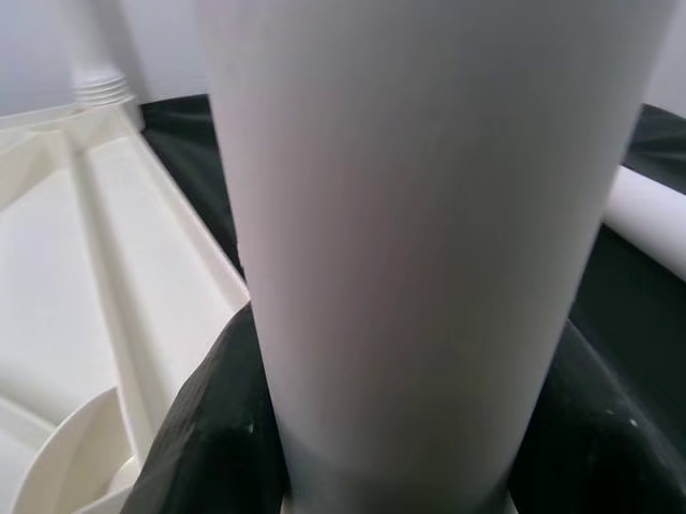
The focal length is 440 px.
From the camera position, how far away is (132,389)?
0.171 m

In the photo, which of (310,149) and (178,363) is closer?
(310,149)

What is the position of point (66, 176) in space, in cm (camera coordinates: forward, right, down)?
(36.1, -23.0, -6.2)

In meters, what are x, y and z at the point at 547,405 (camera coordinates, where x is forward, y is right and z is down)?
(0.057, 0.027, 0.021)

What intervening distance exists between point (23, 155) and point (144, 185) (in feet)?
0.491

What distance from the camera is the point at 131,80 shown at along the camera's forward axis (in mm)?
482

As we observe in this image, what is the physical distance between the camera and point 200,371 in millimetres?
63

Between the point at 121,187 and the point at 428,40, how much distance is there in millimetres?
334

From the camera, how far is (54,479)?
14.3cm

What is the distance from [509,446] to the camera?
0.187 ft

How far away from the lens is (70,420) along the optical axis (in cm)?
16.2

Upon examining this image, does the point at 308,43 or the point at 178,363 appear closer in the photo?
the point at 308,43

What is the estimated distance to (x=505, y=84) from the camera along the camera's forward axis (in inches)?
1.64

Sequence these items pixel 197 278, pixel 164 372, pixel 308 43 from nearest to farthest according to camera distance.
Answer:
pixel 308 43 < pixel 164 372 < pixel 197 278

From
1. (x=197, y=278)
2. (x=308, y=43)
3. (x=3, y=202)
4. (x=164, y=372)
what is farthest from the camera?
(x=3, y=202)

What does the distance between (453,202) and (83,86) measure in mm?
508

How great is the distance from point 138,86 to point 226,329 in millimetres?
508

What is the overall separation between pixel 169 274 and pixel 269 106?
212 millimetres

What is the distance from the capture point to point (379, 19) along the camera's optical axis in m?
0.039

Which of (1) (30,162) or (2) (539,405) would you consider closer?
(2) (539,405)

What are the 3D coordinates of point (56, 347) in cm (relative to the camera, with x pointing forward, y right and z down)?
(20.2, -13.4, 4.6)

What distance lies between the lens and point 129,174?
0.347 metres

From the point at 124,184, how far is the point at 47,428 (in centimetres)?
21.1
